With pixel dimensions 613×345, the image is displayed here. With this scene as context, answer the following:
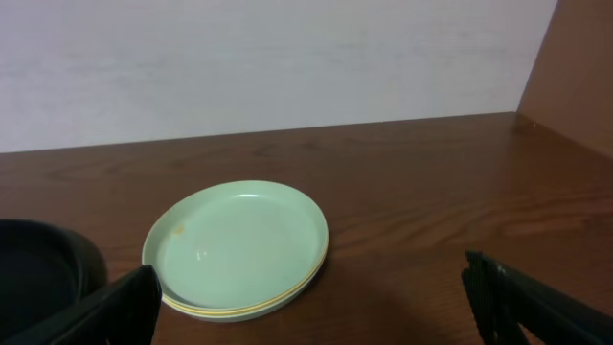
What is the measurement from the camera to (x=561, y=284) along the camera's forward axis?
0.951 feet

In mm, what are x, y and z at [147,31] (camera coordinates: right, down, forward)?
(-253, -227, 500)

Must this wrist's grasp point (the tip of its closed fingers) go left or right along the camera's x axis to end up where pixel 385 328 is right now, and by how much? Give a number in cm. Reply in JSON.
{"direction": "right", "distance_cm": 6.9}

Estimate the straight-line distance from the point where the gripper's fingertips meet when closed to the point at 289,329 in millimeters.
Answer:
193

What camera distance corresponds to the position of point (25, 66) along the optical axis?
50.5cm

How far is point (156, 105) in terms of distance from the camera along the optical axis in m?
0.562

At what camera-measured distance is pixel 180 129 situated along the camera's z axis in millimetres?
590

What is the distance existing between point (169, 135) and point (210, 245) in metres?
0.334

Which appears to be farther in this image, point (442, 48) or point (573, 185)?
point (442, 48)

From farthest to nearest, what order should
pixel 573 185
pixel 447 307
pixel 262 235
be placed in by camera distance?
pixel 573 185, pixel 262 235, pixel 447 307

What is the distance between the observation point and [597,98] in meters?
0.504

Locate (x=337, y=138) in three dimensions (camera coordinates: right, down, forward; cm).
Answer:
(6.3, -6.1, 57.7)

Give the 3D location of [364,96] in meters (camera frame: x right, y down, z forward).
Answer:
(0.118, -0.146, 0.606)

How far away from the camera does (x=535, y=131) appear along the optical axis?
57.6 cm

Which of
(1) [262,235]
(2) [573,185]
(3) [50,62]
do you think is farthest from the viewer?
(3) [50,62]

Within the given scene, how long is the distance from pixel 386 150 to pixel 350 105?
0.134 metres

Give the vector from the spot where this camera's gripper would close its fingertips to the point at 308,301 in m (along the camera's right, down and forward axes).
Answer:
(0.005, 0.084, 0.188)

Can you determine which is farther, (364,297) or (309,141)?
(309,141)

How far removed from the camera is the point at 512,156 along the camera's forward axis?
1.644 ft

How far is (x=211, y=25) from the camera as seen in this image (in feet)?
1.668

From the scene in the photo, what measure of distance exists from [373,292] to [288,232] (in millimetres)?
112

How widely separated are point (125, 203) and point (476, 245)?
1.444 ft

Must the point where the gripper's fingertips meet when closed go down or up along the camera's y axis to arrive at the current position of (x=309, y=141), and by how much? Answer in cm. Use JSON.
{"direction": "up", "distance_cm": 8.9}

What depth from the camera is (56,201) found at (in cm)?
43.1

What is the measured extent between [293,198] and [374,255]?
116 mm

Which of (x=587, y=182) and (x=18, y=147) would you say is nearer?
(x=587, y=182)

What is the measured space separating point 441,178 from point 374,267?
20.8cm
